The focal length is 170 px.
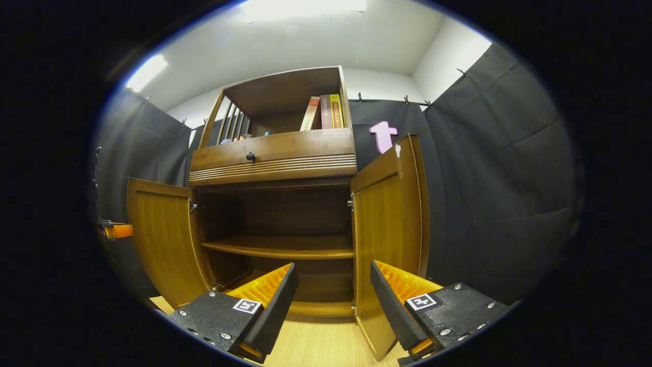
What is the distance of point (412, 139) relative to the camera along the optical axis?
0.146 meters

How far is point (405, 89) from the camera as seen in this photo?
165.2 cm

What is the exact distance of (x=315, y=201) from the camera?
2.744ft

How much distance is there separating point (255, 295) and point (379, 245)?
0.695ft

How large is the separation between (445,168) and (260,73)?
2.774 m

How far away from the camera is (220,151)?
17.49 inches

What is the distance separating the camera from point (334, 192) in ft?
2.735

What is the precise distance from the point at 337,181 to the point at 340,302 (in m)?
0.582

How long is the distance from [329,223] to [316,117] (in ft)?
1.881

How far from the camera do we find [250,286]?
8.8cm

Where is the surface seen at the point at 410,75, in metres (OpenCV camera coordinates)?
(1.354, -2.081, 1.805)

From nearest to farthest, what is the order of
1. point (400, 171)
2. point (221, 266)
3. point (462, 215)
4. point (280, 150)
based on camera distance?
point (400, 171), point (280, 150), point (221, 266), point (462, 215)

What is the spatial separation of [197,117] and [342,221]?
2.047 meters

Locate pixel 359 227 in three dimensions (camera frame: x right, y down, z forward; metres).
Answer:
(0.076, 0.105, 0.368)

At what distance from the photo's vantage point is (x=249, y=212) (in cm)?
83.5

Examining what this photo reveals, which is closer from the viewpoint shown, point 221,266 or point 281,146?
point 281,146

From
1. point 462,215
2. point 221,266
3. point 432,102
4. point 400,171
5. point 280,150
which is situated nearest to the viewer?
point 400,171

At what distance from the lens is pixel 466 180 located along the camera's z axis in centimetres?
70.3

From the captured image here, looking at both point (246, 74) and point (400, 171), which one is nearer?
point (400, 171)

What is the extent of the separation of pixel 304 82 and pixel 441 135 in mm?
991

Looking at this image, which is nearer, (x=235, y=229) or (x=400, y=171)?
(x=400, y=171)

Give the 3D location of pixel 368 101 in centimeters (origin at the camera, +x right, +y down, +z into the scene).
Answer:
(32.6, -77.6, 110.5)

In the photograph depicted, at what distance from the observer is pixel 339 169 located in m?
0.414
